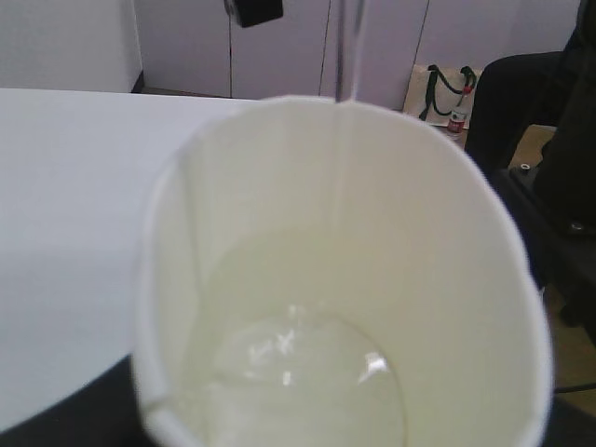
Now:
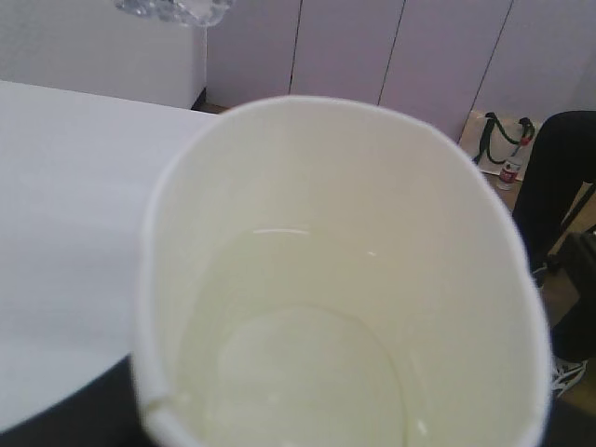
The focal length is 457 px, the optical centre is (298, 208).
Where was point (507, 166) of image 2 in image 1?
[454, 116]
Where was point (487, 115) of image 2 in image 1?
[429, 68]
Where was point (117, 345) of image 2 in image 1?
[58, 347]
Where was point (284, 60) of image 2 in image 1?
[221, 36]
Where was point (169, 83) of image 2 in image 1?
[103, 73]
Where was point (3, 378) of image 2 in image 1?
out of view
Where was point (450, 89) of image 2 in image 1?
[390, 47]
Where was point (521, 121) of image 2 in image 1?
[462, 70]
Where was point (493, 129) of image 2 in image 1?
[436, 82]
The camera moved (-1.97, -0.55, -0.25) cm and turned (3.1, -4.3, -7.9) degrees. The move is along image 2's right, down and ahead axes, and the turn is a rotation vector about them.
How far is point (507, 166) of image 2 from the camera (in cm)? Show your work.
In image 1: (454, 116)
Lens distortion: small
Corrected for the turn = (454, 116) rotated by (-3.1, 4.3, 7.9) degrees = (502, 164)
Parallax in x = 502 − 507 = -5 px, too small to triangulate
Depth ≈ 187.5 cm
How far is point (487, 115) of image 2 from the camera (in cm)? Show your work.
In image 1: (429, 68)
Lens distortion: small
Corrected for the turn = (429, 68) rotated by (-3.1, 4.3, 7.9) degrees = (481, 113)
Parallax in x = 481 − 487 = -6 px, too small to triangulate
Depth ≈ 183.9 cm
